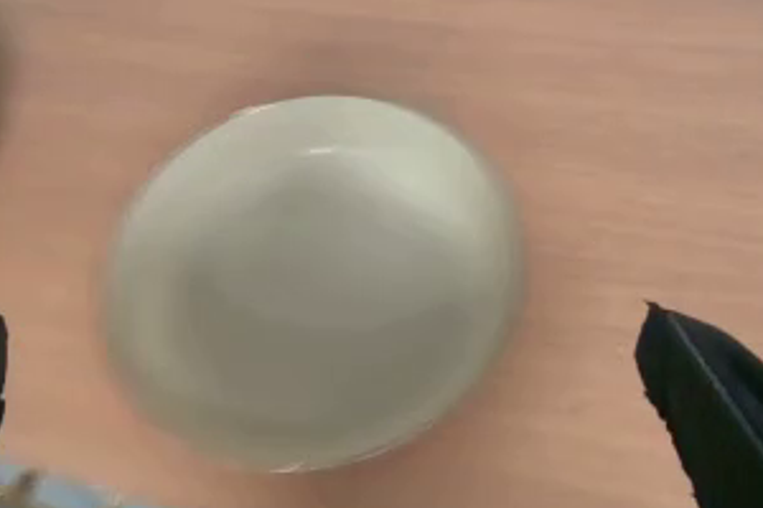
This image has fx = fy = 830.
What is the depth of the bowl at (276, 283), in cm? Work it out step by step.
Actual span ≈ 14.8 cm
Endpoints: (108, 283), (520, 283)
Span in pixels = 520 − 108 = 412 px
Depth = focal length × actual span / span in pixels = 830 × 14.8 / 412 = 29.8 cm
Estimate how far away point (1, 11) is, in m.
0.416
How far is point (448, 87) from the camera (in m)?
0.331
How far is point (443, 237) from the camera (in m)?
0.301
